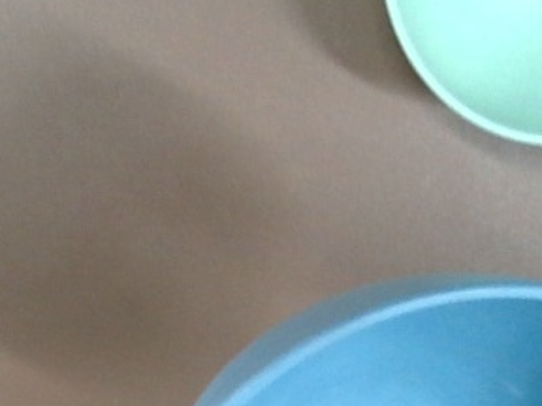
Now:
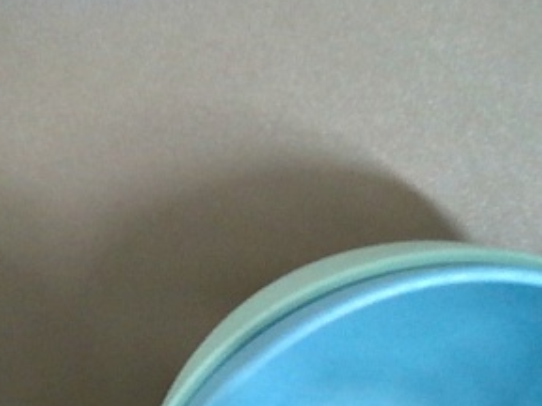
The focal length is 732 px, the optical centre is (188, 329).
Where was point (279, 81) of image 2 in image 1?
out of view
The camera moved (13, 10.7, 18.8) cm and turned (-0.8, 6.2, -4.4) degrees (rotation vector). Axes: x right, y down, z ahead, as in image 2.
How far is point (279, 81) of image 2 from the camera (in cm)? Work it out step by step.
Match in image 1: out of view, so can't triangulate
Depth by eye ≈ 18.1 cm
